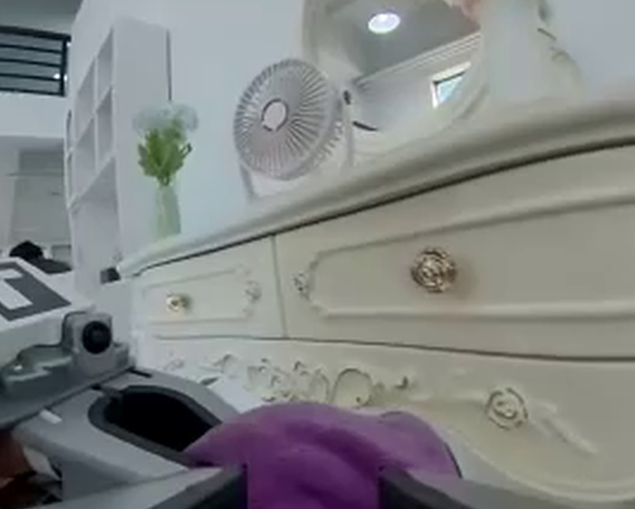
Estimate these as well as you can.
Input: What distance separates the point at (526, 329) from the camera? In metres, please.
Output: Close to 0.209 m.
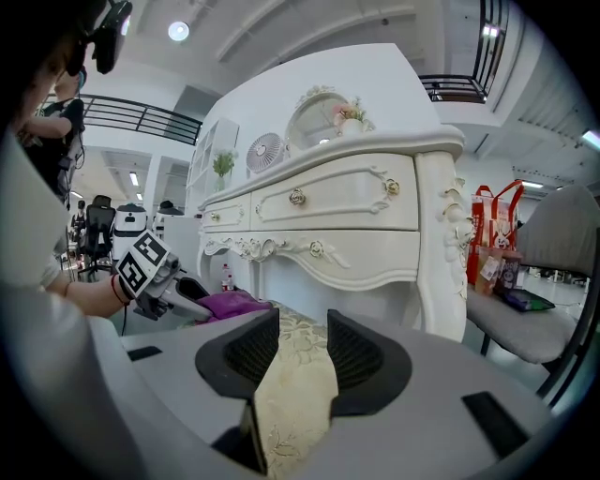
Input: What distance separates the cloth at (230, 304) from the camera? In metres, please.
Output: Close to 0.231 m.
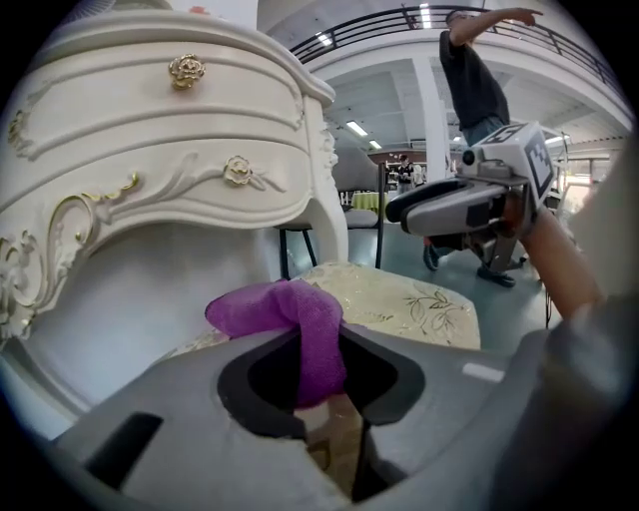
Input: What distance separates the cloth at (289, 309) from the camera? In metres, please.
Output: Close to 0.105 m.
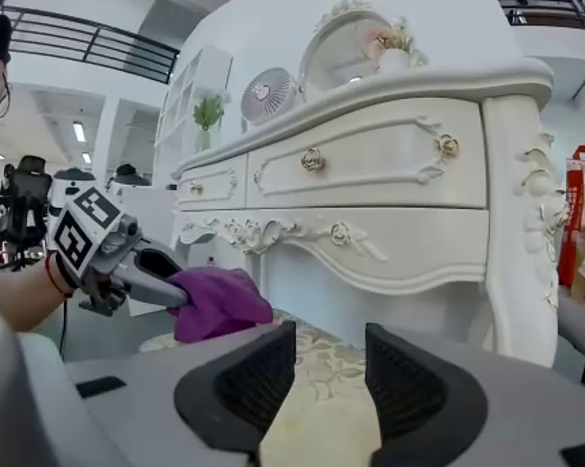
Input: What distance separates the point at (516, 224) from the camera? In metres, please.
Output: Close to 0.124 m.
